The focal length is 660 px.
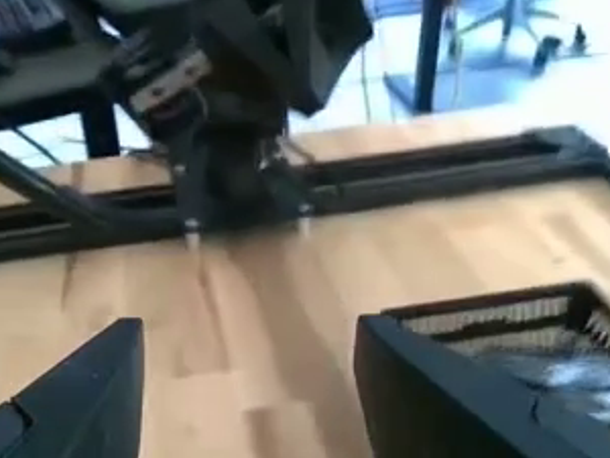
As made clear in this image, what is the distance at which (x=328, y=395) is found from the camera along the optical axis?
46.7 centimetres

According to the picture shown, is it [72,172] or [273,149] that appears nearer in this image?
[273,149]

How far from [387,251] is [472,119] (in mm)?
273

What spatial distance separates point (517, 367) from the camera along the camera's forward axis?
1.384 feet

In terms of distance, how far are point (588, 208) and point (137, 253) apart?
1.407 ft

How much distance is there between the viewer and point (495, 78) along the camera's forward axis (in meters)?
3.229

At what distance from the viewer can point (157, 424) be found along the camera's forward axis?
43.9 centimetres

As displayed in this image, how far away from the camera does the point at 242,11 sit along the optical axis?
28.9cm

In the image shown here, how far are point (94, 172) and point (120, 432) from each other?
0.679 metres

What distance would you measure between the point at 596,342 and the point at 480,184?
246 millimetres

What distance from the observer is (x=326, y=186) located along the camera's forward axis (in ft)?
2.207

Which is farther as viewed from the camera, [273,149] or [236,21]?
[273,149]

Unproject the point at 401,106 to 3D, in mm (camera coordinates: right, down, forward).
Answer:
(400, -524, 2929)

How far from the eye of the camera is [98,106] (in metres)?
0.840

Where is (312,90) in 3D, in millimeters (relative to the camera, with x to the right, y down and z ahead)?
(2, -54, 259)

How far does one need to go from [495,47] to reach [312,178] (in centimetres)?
316.6

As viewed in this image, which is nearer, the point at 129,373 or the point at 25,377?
the point at 129,373

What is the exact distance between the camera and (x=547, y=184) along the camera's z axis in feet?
2.320

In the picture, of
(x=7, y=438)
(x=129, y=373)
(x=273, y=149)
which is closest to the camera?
(x=7, y=438)

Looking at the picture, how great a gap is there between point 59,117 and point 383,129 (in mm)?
411

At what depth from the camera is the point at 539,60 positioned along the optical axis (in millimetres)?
3376

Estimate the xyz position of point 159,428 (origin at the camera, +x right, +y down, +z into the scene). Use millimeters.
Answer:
(-99, 135, 436)

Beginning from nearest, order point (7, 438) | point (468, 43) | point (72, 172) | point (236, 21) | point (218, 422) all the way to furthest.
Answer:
point (7, 438), point (236, 21), point (218, 422), point (72, 172), point (468, 43)
